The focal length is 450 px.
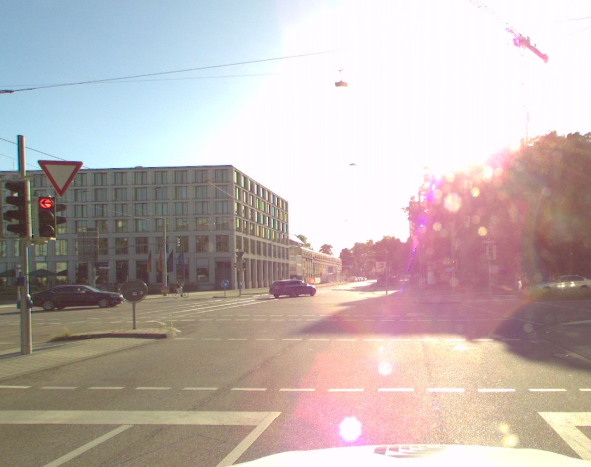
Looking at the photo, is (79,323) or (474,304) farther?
(474,304)

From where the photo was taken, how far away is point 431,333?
11.6 meters

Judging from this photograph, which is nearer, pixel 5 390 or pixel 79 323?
pixel 5 390

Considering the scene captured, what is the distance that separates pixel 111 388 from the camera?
7047mm

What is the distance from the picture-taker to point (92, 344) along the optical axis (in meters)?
11.6

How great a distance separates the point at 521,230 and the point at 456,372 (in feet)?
123

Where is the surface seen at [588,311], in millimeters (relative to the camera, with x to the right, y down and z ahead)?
(11805, 3041, 15664)

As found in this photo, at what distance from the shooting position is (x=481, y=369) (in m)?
6.95

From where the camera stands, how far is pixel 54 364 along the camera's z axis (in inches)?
368

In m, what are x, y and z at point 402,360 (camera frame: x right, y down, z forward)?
(2.03, 2.36, 8.06)

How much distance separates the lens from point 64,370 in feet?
28.6

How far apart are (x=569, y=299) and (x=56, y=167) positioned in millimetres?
22129

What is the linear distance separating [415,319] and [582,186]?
32.2 metres

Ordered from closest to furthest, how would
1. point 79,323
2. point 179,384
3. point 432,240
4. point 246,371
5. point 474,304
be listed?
point 179,384 → point 246,371 → point 79,323 → point 474,304 → point 432,240

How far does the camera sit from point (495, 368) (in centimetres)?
687

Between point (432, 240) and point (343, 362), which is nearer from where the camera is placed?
point (343, 362)

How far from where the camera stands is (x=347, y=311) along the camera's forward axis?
2023 cm

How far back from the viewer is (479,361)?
297 inches

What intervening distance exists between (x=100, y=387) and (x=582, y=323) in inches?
490

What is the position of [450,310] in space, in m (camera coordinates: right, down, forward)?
(6.99, 3.37, 18.90)

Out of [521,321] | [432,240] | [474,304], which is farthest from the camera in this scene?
[432,240]

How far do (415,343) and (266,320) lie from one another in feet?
26.0

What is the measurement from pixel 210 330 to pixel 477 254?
34.2 metres
